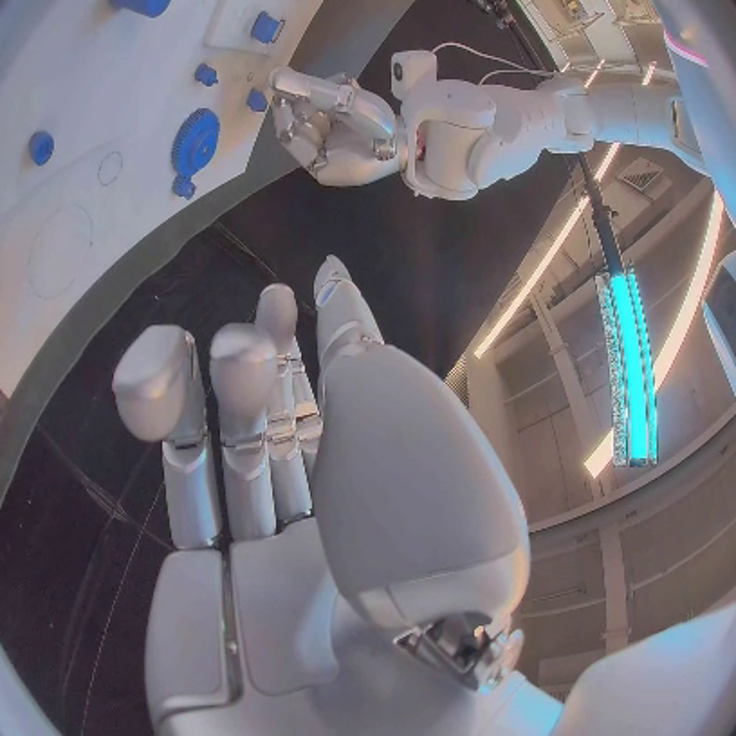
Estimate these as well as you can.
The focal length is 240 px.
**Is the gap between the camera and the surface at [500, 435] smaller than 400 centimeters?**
Yep

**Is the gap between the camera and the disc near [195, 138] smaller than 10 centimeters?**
Nope

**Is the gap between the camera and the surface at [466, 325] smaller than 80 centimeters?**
Nope

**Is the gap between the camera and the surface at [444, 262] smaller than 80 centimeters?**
Nope

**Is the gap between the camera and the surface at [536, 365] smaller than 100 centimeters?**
Nope

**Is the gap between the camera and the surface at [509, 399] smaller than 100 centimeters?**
Nope

